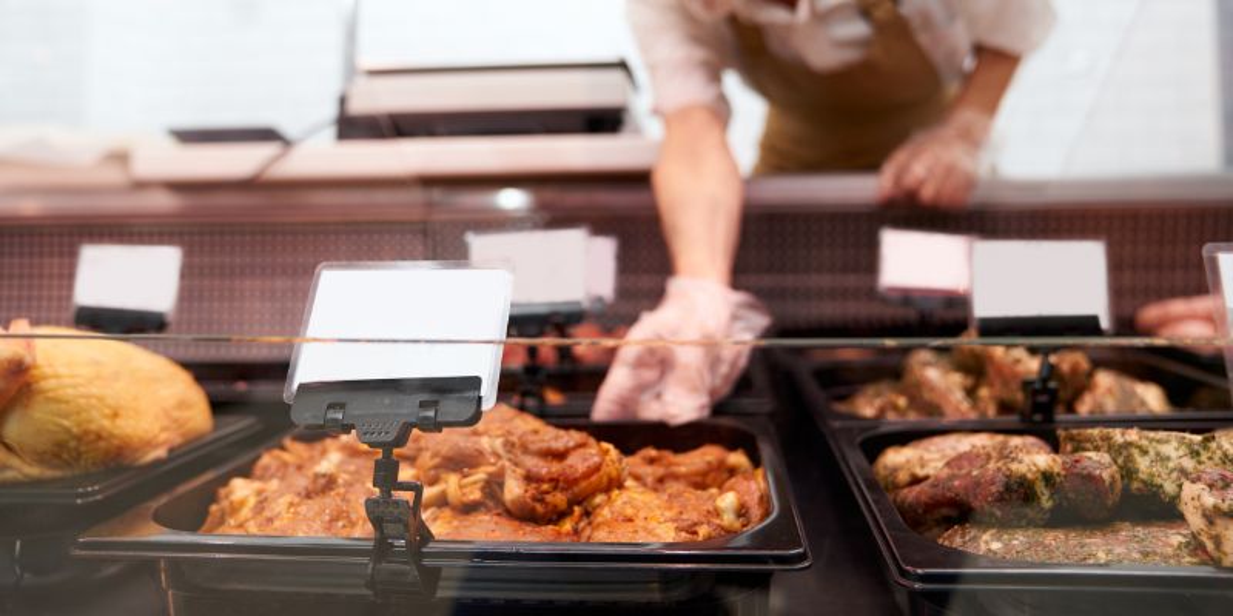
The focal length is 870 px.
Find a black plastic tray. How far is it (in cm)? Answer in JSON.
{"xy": [470, 559], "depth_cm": 33.5}
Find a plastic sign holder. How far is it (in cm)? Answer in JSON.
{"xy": [399, 382], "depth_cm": 34.3}
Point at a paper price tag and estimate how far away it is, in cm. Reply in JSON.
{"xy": [404, 319], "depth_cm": 36.7}
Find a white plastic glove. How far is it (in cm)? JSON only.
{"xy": [682, 364], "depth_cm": 55.0}
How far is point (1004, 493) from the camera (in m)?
0.375
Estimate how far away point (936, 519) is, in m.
0.402
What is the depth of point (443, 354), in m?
0.347
